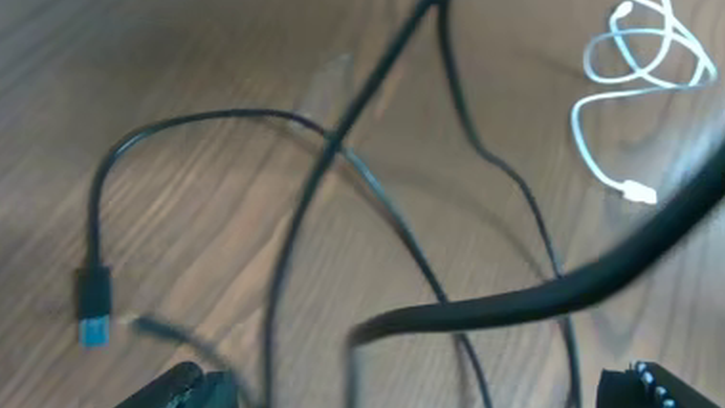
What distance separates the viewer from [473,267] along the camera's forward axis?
406mm

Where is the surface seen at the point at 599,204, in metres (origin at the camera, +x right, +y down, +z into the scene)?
(0.181, 0.000, 0.460)

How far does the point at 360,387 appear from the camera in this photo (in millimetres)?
351

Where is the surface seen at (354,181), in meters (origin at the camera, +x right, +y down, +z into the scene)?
(-0.004, -0.015, 0.413)

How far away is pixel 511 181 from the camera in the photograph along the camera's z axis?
1.471 feet

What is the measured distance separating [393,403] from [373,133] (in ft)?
0.59

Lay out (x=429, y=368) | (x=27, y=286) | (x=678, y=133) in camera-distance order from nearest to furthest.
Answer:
1. (x=27, y=286)
2. (x=429, y=368)
3. (x=678, y=133)

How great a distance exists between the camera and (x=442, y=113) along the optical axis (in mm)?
460

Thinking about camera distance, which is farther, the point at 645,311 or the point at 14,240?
the point at 645,311

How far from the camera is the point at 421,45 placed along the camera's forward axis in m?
0.49

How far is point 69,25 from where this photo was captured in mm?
412

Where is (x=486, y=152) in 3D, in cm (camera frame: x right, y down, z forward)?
(9.3, -3.8, 45.5)

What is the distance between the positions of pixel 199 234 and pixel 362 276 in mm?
98

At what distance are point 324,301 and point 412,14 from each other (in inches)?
10.00

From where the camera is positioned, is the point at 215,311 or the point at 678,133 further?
the point at 678,133

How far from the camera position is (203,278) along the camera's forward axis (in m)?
0.36

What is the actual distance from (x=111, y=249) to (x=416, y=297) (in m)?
0.17

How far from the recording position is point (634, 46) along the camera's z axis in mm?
561

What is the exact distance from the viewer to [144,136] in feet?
1.27

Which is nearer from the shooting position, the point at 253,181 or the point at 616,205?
the point at 253,181

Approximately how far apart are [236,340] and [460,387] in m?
0.13

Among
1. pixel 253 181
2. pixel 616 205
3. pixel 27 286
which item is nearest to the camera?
pixel 27 286

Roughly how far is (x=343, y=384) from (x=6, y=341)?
0.17 meters
